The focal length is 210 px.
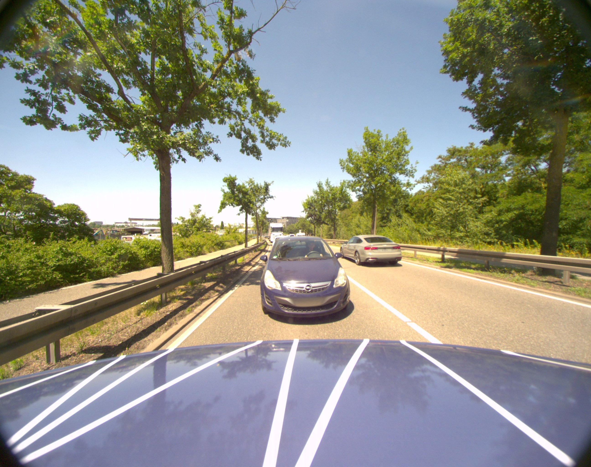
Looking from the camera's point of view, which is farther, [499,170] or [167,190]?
[499,170]

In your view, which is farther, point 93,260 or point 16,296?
point 93,260

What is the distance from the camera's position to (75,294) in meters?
5.48

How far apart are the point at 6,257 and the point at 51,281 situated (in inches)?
39.0

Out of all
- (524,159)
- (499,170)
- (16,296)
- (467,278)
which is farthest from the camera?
(499,170)

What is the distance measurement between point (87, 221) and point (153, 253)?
5.77 meters

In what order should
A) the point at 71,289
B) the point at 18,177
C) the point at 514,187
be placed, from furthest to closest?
the point at 514,187 → the point at 18,177 → the point at 71,289

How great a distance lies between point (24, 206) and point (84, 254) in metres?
4.52

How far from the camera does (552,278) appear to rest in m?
5.80

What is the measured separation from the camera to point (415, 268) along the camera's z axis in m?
8.88

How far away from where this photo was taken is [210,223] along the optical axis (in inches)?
884

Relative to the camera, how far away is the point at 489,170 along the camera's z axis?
2428cm

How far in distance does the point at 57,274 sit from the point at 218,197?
1244 centimetres

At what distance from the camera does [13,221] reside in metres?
8.85

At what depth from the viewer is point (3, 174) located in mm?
9323

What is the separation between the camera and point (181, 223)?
22.0 metres

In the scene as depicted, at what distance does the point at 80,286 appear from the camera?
6154 millimetres

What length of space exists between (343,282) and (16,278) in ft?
24.2

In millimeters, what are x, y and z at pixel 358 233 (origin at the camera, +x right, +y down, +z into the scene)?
(11844, -492, 39784)

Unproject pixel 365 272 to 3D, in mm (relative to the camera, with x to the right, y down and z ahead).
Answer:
(2800, 1494, 8467)

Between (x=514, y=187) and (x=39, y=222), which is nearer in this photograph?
(x=39, y=222)

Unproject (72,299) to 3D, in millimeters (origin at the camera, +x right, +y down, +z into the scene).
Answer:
(-5541, 1568, 5138)

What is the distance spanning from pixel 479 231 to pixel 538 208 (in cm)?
374
